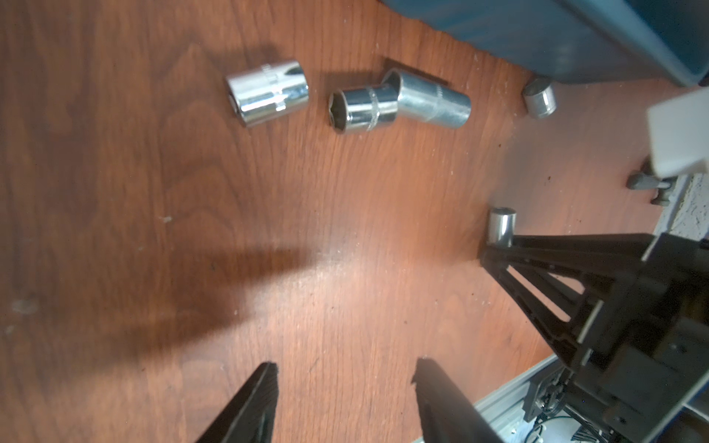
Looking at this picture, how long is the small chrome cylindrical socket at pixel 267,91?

2.6 centimetres.

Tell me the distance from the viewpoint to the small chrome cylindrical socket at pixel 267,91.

8.2 centimetres.

